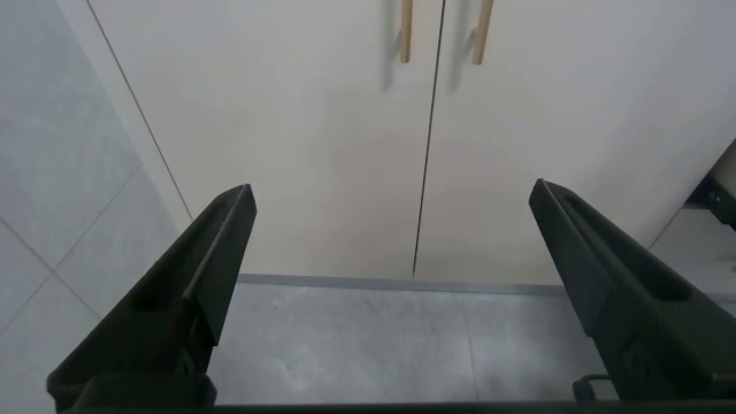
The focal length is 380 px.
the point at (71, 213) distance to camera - 0.442 meters
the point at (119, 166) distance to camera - 0.509 meters
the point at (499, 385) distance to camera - 0.687 meters
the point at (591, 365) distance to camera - 0.715 meters
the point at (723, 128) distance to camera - 0.465 meters
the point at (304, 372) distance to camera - 0.710 meters
